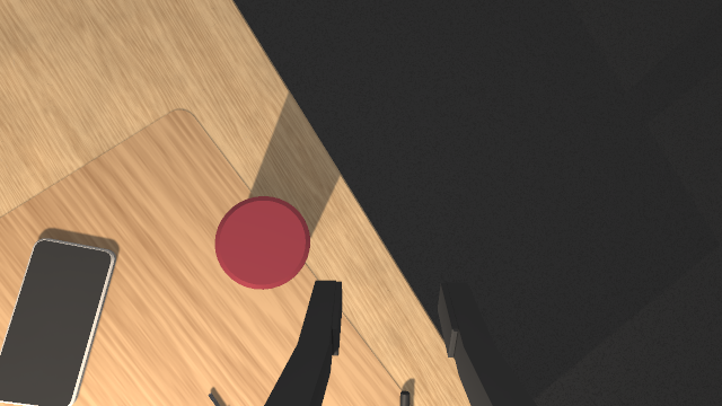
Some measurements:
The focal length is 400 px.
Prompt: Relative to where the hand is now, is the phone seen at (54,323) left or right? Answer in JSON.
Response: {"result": "left"}

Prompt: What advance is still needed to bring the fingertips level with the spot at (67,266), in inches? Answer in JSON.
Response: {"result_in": 7}

